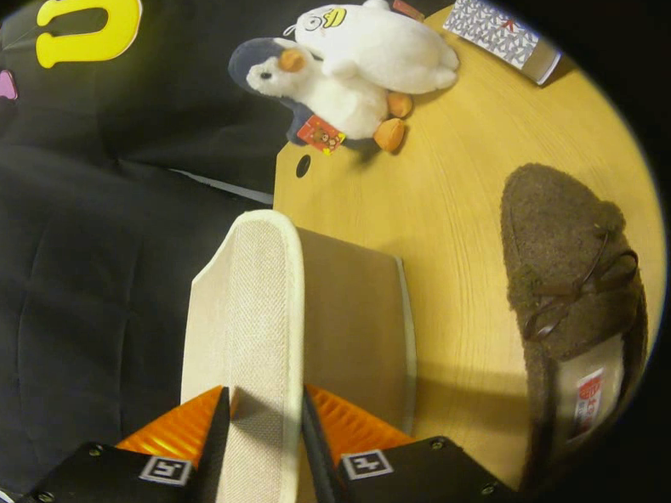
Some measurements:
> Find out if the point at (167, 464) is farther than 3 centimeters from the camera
yes
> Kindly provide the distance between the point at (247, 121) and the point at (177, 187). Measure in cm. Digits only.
41.0
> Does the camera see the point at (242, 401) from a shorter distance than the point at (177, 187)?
yes
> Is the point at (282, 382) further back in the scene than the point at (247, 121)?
no
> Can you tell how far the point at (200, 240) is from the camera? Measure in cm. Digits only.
87.3
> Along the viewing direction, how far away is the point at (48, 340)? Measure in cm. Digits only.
47.8
